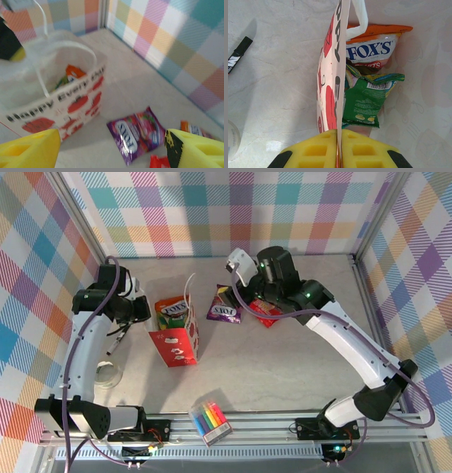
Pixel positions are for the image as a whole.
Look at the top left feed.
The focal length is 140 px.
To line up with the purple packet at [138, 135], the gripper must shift right.
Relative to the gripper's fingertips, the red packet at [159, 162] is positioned 128 mm right, 275 mm down and 166 mm forward.
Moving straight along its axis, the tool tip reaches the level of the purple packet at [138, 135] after 241 mm.
